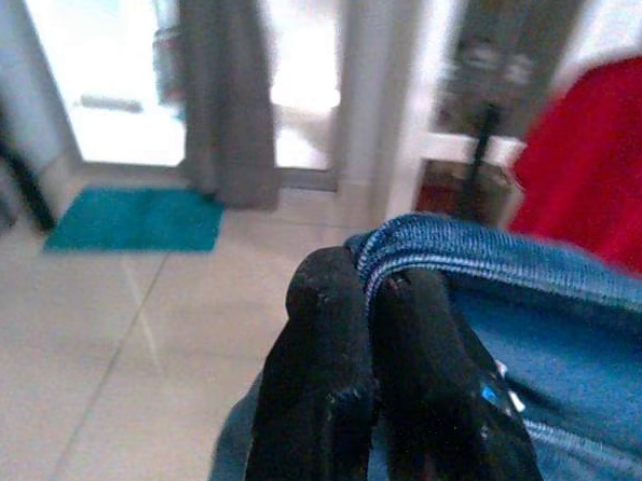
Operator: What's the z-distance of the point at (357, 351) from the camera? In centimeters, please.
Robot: ~6.1 centimeters
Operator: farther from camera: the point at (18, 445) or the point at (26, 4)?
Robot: The point at (26, 4)
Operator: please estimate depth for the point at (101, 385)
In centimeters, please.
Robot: ~96.8 centimeters
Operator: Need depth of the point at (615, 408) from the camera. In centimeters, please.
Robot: ~10.2 centimeters
